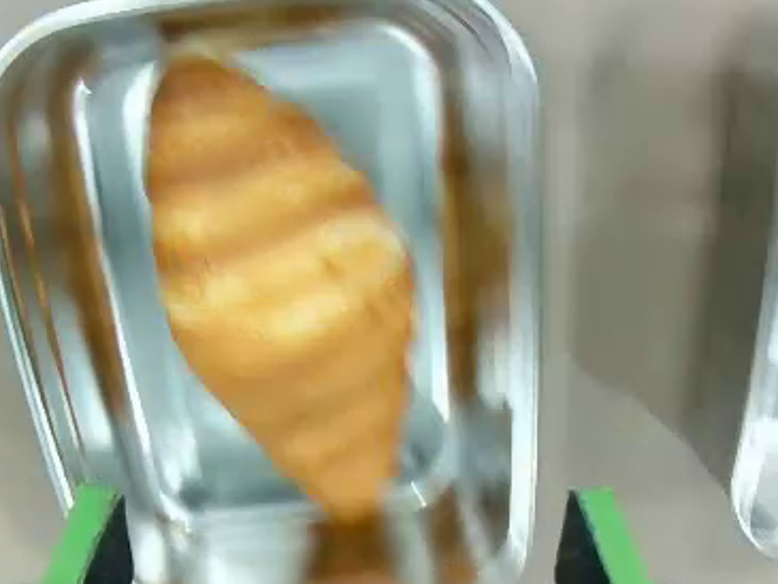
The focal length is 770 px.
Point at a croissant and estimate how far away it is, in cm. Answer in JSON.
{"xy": [282, 297], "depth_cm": 19.0}
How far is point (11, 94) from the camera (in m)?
0.169
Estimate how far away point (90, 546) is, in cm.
11.3
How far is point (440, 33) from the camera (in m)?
0.193
